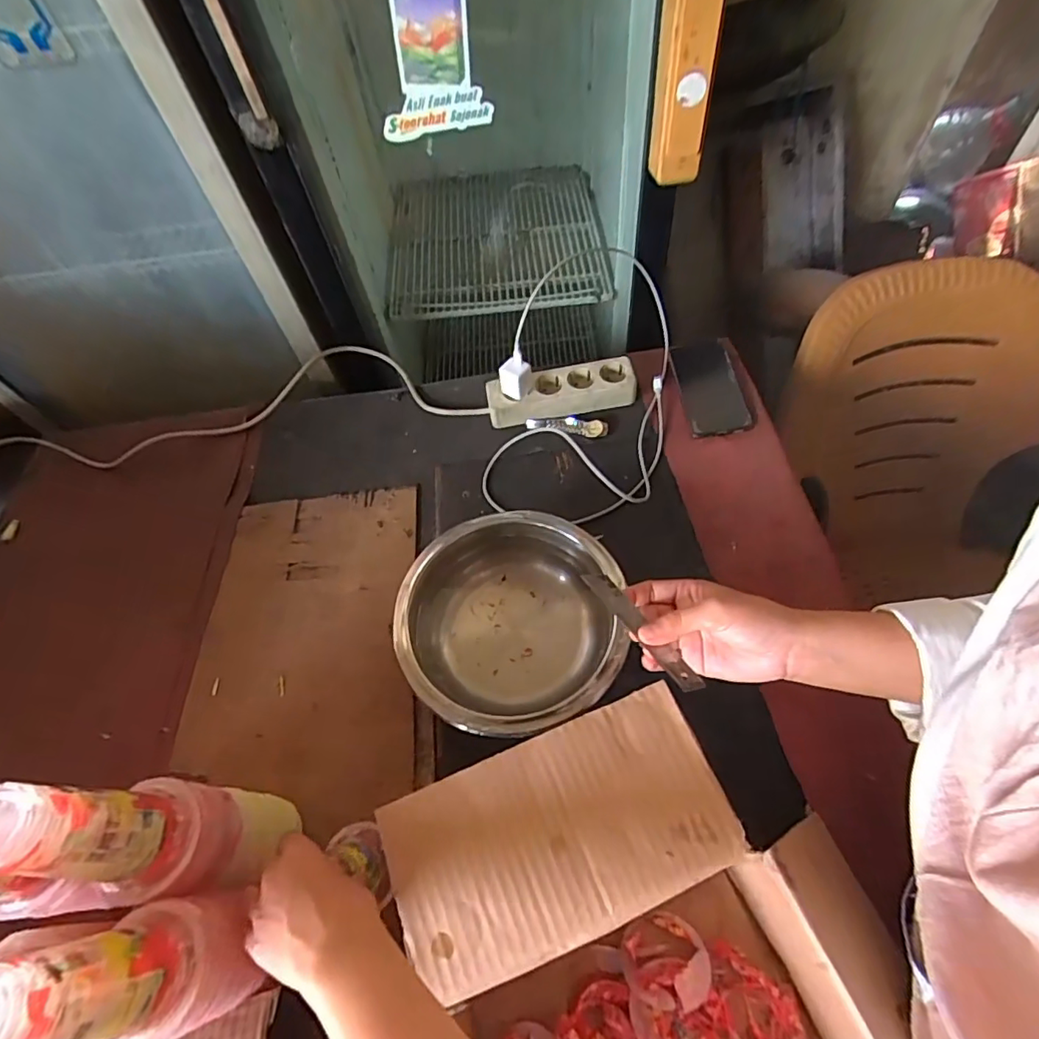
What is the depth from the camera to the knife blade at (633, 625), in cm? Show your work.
Edge pixels: (590, 573), (696, 690)
Physical span across the line of sight ≈ 10.6 cm
Span in pixels = √((696 − 590)² + (690 − 573)²) = 158 px
Focal length ≈ 550 px
Distance = focal length × physical span / span in pixels = 550 × 10.6 / 158 = 36.9 cm
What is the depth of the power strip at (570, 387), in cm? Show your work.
Edge pixels: (487, 405), (636, 379)
Physical span across the line of sight ≈ 20.8 cm
Span in pixels = √((636 − 487)² + (405 − 379)²) = 151 px
Distance = focal length × physical span / span in pixels = 550 × 20.8 / 151 = 75.8 cm
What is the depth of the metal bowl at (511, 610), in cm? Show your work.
Edge pixels: (392, 635), (629, 637)
Physical span across the line of sight ≈ 24.0 cm
Span in pixels = √((629 − 392)² + (637 − 635)²) = 237 px
Distance = focal length × physical span / span in pixels = 550 × 24.0 / 237 = 55.7 cm
